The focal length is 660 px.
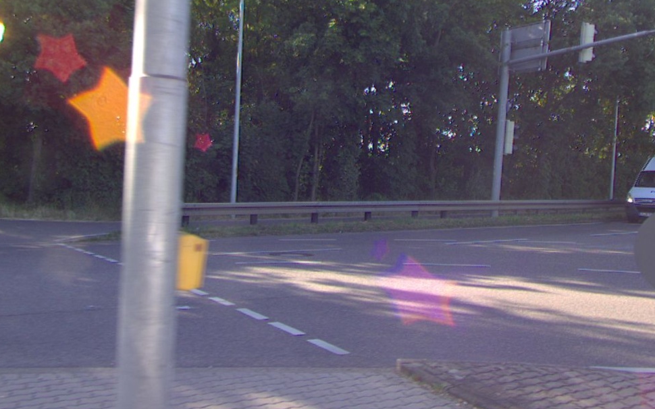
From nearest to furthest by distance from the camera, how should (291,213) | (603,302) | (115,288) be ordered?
(115,288) → (603,302) → (291,213)

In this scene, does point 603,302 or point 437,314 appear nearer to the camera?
point 437,314

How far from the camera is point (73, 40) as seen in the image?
16805 millimetres

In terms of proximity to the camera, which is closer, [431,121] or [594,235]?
[594,235]

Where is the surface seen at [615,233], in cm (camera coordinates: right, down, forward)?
(748, 74, 1783)

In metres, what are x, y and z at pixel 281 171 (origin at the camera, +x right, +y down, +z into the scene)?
(-1.74, -1.21, 25.19)

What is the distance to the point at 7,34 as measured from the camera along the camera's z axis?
17.0 m

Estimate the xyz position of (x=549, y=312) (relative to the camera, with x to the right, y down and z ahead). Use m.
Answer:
(2.44, 1.14, 7.52)

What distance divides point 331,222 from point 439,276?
894 cm

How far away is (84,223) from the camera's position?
1622 centimetres

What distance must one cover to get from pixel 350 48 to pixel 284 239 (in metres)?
7.91

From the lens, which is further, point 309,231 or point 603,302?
point 309,231

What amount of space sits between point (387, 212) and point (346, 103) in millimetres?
3859

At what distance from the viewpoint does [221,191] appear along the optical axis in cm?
2120

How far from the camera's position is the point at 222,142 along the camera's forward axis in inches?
816

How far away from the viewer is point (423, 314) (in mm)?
7090

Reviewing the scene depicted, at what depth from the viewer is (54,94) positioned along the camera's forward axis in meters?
18.1

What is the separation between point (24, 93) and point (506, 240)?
41.1 ft

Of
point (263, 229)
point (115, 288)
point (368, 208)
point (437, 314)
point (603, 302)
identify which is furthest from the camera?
point (368, 208)

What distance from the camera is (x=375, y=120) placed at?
85.1 ft

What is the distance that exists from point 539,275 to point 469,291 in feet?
6.81

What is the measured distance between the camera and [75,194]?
19.1m

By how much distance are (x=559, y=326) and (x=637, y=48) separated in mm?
23425
